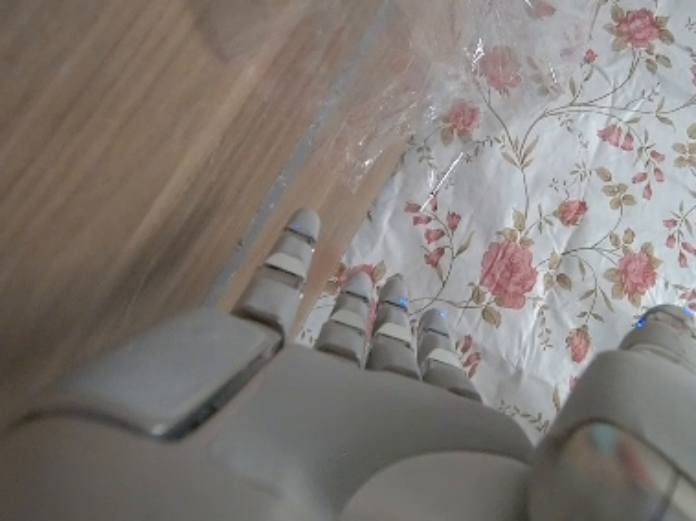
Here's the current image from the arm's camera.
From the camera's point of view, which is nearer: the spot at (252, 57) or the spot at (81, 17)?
spot at (81, 17)
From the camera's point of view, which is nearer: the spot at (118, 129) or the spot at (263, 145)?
spot at (118, 129)
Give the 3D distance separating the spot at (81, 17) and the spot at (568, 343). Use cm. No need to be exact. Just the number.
55
